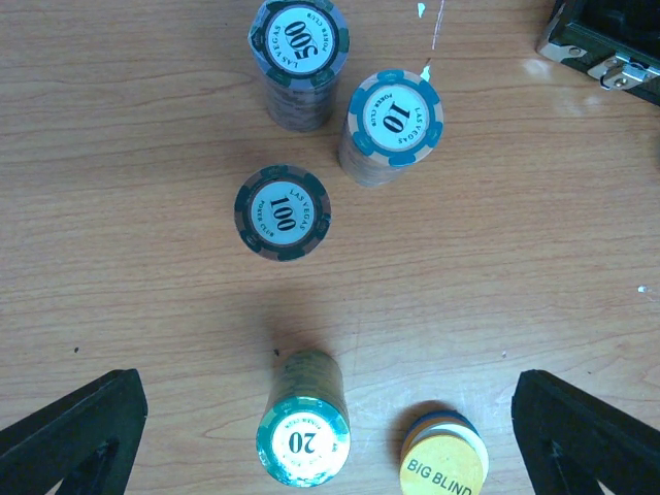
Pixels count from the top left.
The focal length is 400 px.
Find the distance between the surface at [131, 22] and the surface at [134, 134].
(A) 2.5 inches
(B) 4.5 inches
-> A
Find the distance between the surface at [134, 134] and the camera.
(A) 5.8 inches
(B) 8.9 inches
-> B
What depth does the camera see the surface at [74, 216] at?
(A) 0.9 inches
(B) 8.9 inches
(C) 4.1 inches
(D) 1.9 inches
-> B
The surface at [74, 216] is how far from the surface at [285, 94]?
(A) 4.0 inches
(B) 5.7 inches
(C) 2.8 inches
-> B
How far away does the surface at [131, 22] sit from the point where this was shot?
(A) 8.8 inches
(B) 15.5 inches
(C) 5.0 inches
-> A
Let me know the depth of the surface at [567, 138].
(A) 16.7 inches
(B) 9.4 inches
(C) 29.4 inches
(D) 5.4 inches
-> B
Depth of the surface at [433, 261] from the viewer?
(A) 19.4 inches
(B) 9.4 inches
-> B
